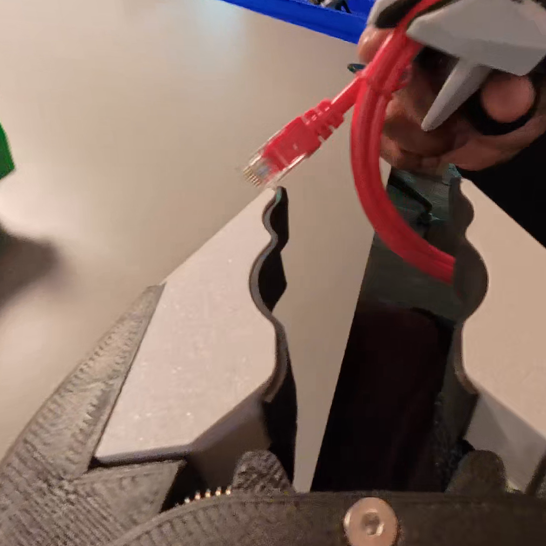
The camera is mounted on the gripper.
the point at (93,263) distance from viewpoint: 28cm.
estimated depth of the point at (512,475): 6cm.
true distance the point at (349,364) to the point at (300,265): 7cm.
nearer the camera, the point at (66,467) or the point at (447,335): The point at (66,467).
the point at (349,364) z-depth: 25cm.
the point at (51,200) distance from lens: 31cm.
